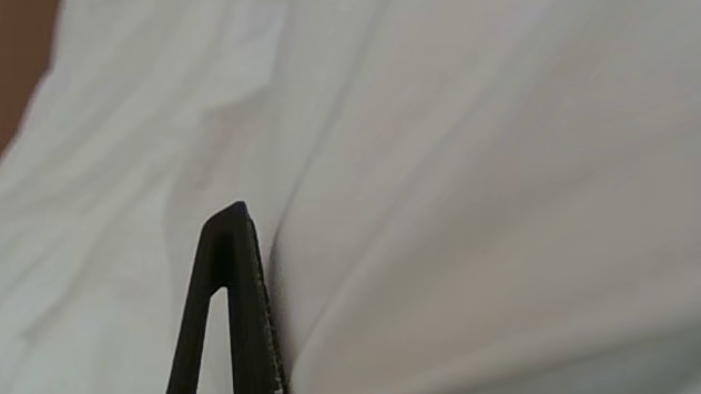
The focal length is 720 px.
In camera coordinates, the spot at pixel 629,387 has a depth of 37 cm.
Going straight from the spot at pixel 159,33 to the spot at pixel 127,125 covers 13 cm.
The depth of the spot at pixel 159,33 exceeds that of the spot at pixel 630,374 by 34 cm.
